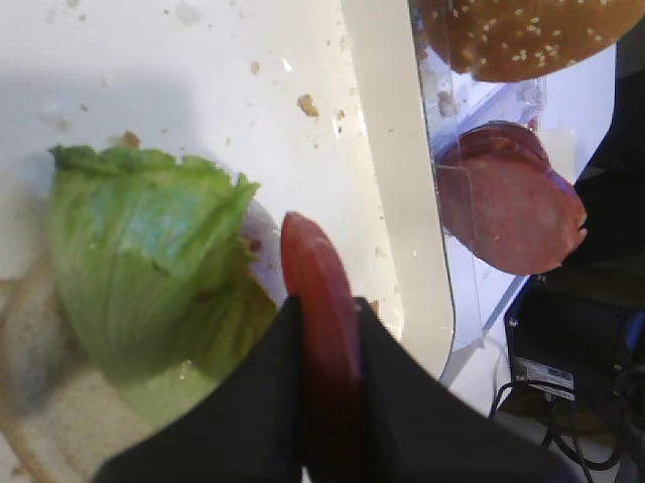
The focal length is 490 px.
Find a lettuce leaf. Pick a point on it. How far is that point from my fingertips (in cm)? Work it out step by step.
Where the fingertips would meet: at (328, 331), depth ≈ 12.1 cm
Lettuce leaf: at (166, 306), depth ≈ 11.5 cm
Forward = object depth − fingertip depth = 11.5 − 12.1 = -0.6 cm
Right of the fingertips ≈ -3.7 cm
Down from the fingertips ≈ -0.7 cm
Total distance = √(forward² + right² + down²) = √((-0.6)² + (-3.7)² + (-0.7)²) = 3.8 cm
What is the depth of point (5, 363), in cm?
10.8
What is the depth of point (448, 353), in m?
0.252
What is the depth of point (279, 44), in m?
0.168
